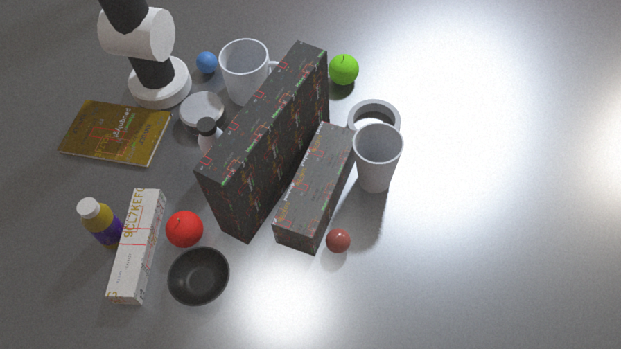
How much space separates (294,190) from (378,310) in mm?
221

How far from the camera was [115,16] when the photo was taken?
81.7 cm

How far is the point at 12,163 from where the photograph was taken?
0.939m

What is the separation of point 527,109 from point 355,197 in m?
0.371

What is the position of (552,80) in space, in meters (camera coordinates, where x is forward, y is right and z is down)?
(0.970, 0.464, -0.180)

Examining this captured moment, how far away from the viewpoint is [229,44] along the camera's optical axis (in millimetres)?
945

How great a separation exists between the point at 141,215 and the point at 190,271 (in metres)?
0.124

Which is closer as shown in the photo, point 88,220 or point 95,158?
point 88,220

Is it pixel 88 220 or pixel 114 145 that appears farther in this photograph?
pixel 114 145

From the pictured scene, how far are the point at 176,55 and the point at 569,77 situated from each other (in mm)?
786

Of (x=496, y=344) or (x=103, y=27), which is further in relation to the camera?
(x=103, y=27)

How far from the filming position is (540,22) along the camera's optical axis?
1.053 m

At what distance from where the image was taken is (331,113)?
0.959 m

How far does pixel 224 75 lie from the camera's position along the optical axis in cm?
93.0

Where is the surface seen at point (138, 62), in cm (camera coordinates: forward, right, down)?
(90.8, -30.9, -20.1)

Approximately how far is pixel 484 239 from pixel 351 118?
310mm

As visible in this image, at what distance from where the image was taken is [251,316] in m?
0.764

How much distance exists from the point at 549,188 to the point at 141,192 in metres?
0.684

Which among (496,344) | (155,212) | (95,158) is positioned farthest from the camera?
(95,158)

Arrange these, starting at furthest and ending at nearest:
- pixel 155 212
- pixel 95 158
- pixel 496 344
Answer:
pixel 95 158
pixel 155 212
pixel 496 344

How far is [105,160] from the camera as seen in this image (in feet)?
3.050

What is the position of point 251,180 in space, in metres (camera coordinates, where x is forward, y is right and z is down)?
(0.730, -0.085, 0.008)

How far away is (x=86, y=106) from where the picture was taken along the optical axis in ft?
3.236
